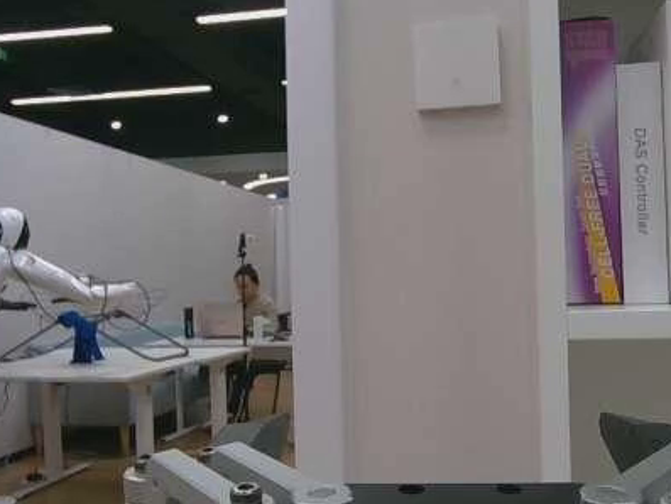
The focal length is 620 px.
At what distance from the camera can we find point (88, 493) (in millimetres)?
3328

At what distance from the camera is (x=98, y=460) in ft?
12.614

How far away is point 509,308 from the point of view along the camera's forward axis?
2.073 feet

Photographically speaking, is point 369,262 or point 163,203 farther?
point 163,203

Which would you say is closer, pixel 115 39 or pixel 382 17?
pixel 382 17

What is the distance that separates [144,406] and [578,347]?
2.489m

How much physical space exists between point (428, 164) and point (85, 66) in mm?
6572

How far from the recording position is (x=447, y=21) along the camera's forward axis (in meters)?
0.646

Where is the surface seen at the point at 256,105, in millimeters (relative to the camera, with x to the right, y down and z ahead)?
(-754, -1413, 6003)

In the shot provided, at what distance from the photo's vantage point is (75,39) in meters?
6.375

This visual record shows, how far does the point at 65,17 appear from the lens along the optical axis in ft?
19.457

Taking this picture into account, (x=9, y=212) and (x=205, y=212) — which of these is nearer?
(x=9, y=212)

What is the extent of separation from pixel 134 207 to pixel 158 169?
475 mm

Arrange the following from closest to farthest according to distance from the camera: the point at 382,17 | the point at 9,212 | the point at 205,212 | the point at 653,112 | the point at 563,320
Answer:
1. the point at 563,320
2. the point at 653,112
3. the point at 382,17
4. the point at 9,212
5. the point at 205,212

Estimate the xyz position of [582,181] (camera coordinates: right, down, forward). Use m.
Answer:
(0.186, -0.053, 0.445)

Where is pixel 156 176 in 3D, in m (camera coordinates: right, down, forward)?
(-1.517, -0.645, 5.393)

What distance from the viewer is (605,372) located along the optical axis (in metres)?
0.608

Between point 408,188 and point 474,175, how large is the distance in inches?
2.85

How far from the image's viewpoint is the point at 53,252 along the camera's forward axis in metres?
4.290

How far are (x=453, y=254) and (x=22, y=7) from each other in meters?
6.576

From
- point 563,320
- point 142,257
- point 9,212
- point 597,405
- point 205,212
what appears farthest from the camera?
point 205,212

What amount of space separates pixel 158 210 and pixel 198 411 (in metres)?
1.760

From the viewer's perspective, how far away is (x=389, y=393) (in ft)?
2.190
